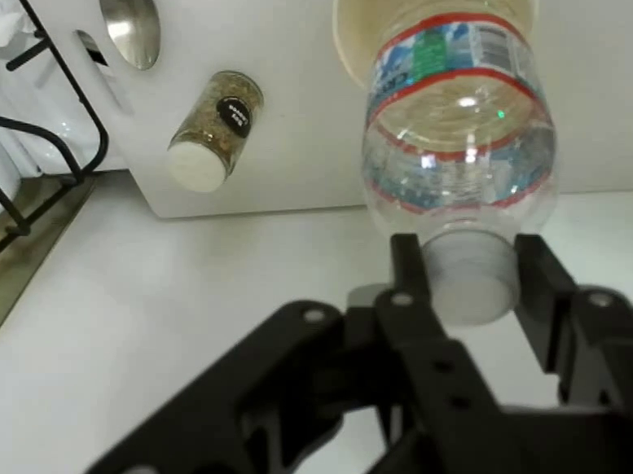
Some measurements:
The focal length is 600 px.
Input: depth of the spoon
Output: approx. 395 mm
Input: Give your best guess for how wide the spice jar is.
Output: approx. 40 mm
Input: Can you tell how far the spice jar is from the camera?
Output: approx. 381 mm
